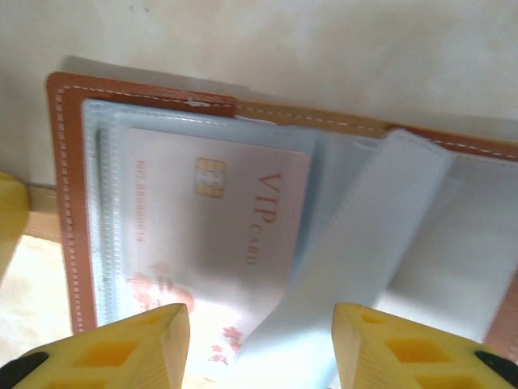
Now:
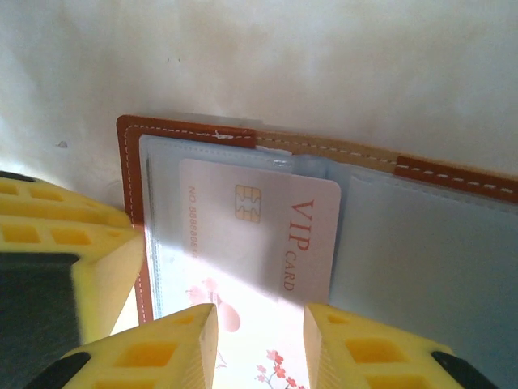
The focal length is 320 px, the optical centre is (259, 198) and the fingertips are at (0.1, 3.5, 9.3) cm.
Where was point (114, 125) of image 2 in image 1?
[43, 84]
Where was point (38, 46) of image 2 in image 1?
out of view
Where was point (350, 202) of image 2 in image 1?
[331, 171]
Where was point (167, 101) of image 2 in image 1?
[126, 59]
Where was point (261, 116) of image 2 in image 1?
[243, 83]
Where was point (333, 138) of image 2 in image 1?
[320, 109]
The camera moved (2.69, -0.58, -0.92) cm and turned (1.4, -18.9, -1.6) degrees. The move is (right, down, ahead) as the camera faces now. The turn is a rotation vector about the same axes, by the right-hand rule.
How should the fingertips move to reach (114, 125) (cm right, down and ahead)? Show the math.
Match in image 1: (43, 84)
Lens distortion: small
Without the rotation = (43, 84) rotated by (-1.4, 18.9, 1.6) degrees = (176, 104)
Disparity in x = 176 − 114 = 62 px
Pixels from centre = 176 − 259 = -83 px
Depth = (focal length × move right − pixels from centre × move ahead) ÷ disparity = (320 × 2.69 − (-83) × (-0.92)) ÷ 62 = (860.8 − 76.36) ÷ 62 = 784.44 ÷ 62 = 12.7 cm
Right of the camera = (x − centre x) × depth ÷ focal length = (114 − 259) × 12.7 ÷ 320 = -5.8 cm
Down from the camera = (y − centre y) × depth ÷ focal length = (125 − 198) × 12.7 ÷ 320 = -2.9 cm
From the fingertips = (right, down, depth) − fingertips = (-5.8, -2.9, 12.7) − (0.1, 3.5, 9.3) = (-5.9, -6.4, 3.4) cm
Between the fingers? no
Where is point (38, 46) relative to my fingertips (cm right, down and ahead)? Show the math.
Match in image 1: out of view, so can't triangulate
Estimated depth ≈ 13.2 cm
Right of the camera ≈ -9.3 cm
Down from the camera ≈ -6.3 cm
From the fingertips = (right, down, depth) − fingertips = (-9.3, -6.3, 13.2) − (0.1, 3.5, 9.3) = (-9.4, -9.8, 3.9) cm
Between the fingers? no
